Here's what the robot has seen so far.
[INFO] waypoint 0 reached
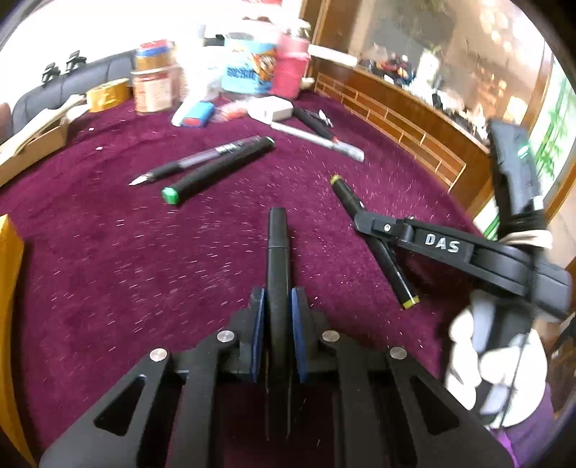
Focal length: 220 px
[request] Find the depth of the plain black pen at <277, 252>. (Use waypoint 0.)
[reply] approx. 137 millimeters
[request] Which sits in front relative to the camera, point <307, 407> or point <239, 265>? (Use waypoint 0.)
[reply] point <307, 407>
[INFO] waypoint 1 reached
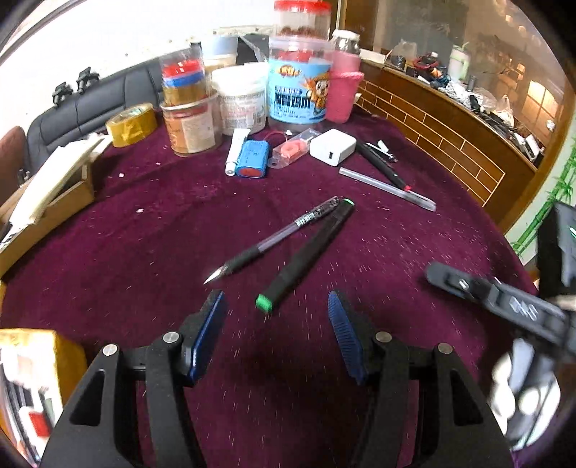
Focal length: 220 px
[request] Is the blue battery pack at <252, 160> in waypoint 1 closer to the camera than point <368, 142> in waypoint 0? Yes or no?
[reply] yes
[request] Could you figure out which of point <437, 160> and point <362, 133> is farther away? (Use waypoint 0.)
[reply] point <437, 160>
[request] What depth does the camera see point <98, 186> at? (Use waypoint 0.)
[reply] approx. 176 millimeters
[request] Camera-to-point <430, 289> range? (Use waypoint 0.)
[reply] approx. 169 millimeters
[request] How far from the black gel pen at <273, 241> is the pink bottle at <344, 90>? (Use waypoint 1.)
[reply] approx. 308 millimeters
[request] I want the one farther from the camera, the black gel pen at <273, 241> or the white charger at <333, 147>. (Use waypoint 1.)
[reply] the white charger
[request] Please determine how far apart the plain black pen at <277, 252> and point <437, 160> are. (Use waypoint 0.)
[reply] approx. 878 millimeters
